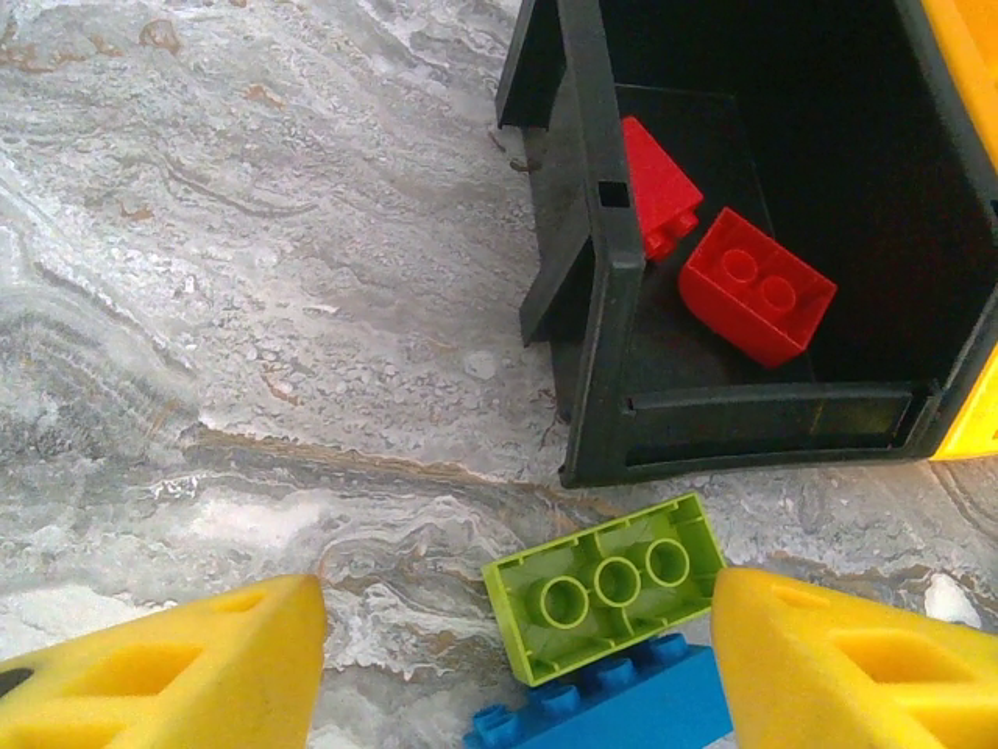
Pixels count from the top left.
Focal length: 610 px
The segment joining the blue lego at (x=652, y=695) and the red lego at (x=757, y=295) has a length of 5.0 in.
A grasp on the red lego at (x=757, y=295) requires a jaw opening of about 1.9 in.
